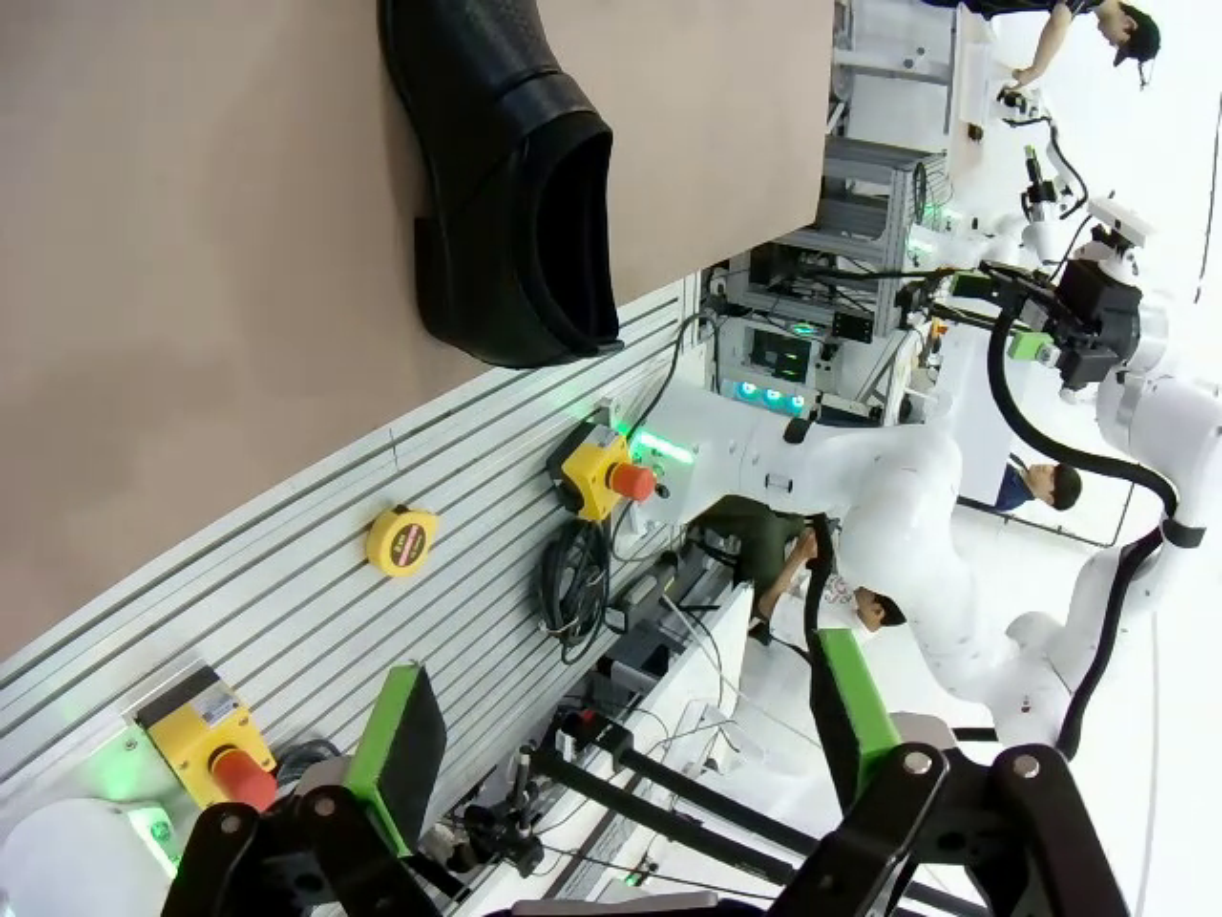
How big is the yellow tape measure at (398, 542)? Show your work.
Real size ≈ 5.5 cm
Endpoints: (389, 573), (409, 511)
Apparent size = √((409 - 389)² + (573 - 511)²) = 65 px
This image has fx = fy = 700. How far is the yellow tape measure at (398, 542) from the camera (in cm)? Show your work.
Distance = focal length · real size / apparent size = 700 · 5.5 / 65 = 59.2 cm
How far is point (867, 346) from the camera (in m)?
2.53
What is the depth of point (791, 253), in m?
2.59
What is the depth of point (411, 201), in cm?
32.2
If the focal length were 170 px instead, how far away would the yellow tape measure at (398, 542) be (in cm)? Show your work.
Distance = focal length · real size / apparent size = 170 · 5.5 / 65 = 14.4 cm
